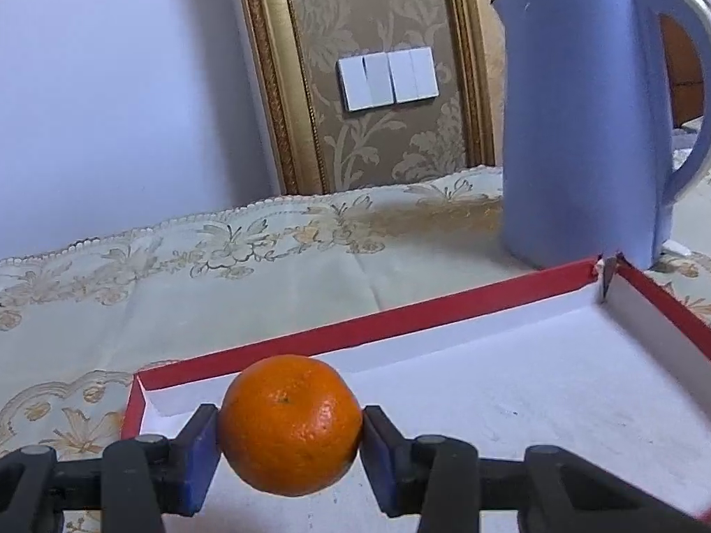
In the picture, would the blue kettle be moved right or left to get to the smaller mandarin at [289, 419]?
1: left 2: right
-> 1
Would the smaller mandarin be too wide for fingers opened to 2 centimetres?
1: No 2: Yes
-> 2
To put the blue kettle at the smaller mandarin, which way in the frame must it move? Choose up or down.
1: up 2: down
-> 2
To reach where the smaller mandarin sits, must the blue kettle move closer to the camera or farther from the camera?
1: farther 2: closer
-> 2
